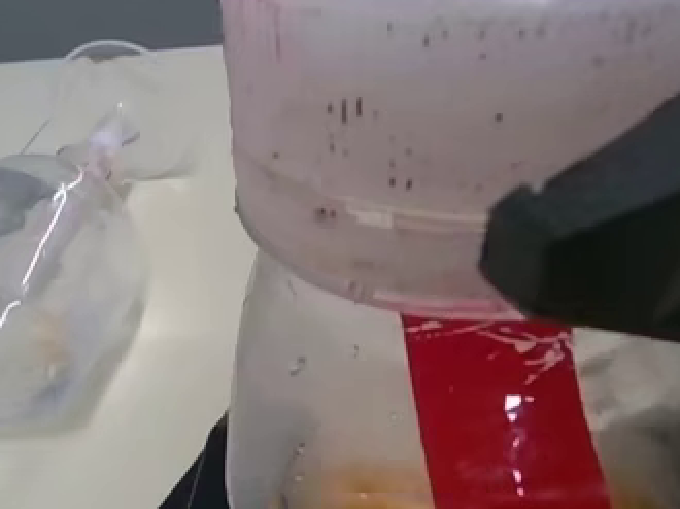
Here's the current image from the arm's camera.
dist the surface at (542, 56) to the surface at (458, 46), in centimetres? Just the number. 0.5
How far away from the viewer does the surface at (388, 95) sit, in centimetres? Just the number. 5.2
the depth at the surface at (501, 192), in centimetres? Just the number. 5.4
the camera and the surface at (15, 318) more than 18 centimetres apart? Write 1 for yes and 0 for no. 1
